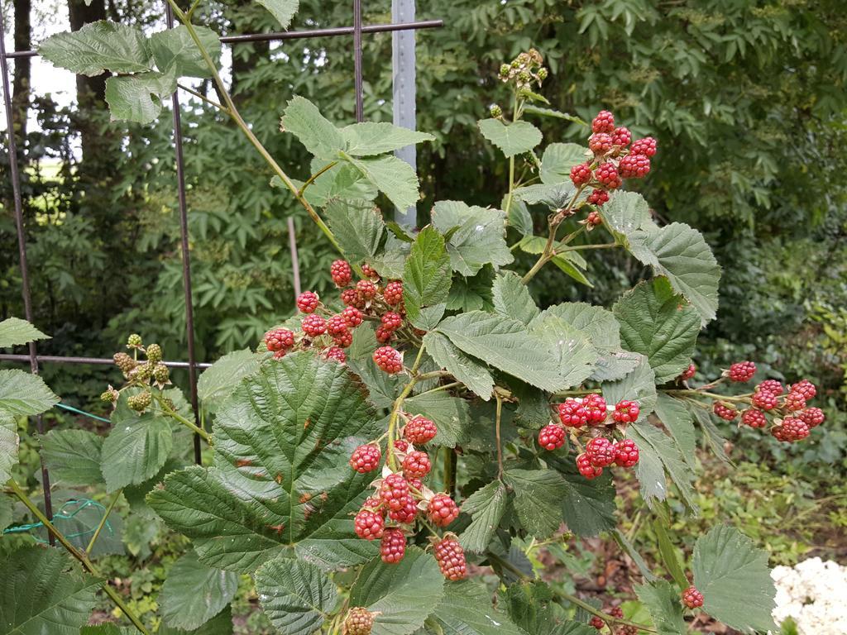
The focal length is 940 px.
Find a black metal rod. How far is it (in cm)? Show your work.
Location: (301, 33)
Edge pixels: (6, 54), (443, 23)
Span in the image = sqrt((443 - 6)^2 + (54 - 23)^2) = 438 px
Real span: about 39.6 cm
Depth = focal length * real span / span in the image = 940 * 39.6 / 438 = 85.0 cm
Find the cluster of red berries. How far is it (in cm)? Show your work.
Location: (406, 498)
Edge pixels: (400, 415), (445, 575)
Span in the image = sqrt((445 - 400)^2 + (575 - 415)^2) = 166 px
Real span: about 9.4 cm
Depth = focal length * real span / span in the image = 940 * 9.4 / 166 = 53.2 cm
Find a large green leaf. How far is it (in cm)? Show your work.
Location: (278, 470)
Edge pixels: (212, 565), (349, 374)
Span in the image = sqrt((349 - 212)^2 + (565 - 374)^2) = 235 px
Real span: about 14.6 cm
Depth = focal length * real span / span in the image = 940 * 14.6 / 235 = 58.4 cm
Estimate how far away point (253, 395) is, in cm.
58.3
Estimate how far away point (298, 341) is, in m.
0.658
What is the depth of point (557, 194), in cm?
77.6
